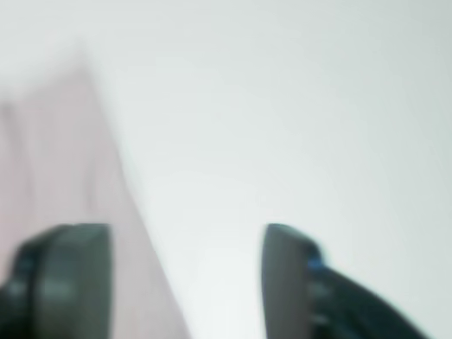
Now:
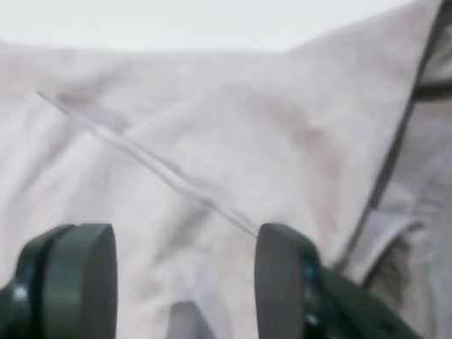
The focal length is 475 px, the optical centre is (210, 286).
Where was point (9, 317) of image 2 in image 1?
on the gripper
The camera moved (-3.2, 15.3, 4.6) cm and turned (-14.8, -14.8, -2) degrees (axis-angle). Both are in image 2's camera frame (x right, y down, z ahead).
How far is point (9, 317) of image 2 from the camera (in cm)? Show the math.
Same point in image 1: it moves with the camera, so can't triangulate
Depth ≈ 8.1 cm
